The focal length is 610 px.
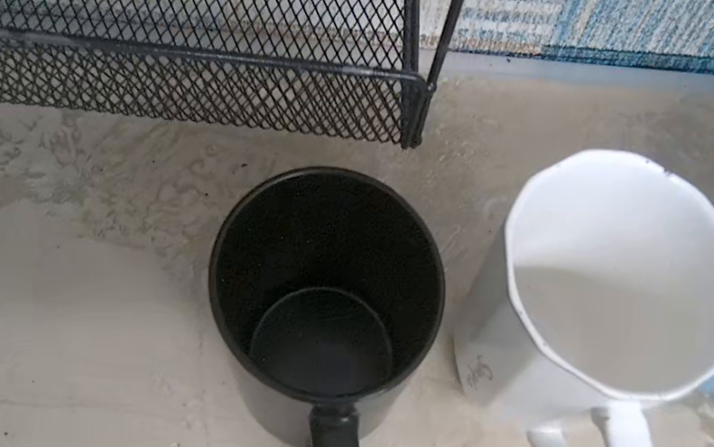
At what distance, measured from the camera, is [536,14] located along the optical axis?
1.279 ft

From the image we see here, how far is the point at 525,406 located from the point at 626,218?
76mm

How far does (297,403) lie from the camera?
7.41 inches

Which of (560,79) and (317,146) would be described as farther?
(560,79)

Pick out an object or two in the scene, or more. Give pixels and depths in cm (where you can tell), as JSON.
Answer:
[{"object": "black mug", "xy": [328, 294], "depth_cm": 30.5}, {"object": "white mug", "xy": [621, 294]}]

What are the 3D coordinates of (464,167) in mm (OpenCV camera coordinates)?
(60, -27, 348)

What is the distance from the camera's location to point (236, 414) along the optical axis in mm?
275

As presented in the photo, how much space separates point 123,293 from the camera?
0.978 feet

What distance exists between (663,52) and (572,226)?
9.26 inches

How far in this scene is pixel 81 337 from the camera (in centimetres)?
28.6

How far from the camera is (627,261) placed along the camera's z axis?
9.36 inches

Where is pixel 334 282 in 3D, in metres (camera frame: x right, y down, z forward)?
(-0.011, 0.029, 0.302)

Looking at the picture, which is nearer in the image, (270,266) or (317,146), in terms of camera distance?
(270,266)

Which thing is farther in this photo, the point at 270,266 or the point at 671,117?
the point at 671,117

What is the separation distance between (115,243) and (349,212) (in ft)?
0.448

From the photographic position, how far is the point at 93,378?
278 mm

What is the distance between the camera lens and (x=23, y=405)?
10.63 inches

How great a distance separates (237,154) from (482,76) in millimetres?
152
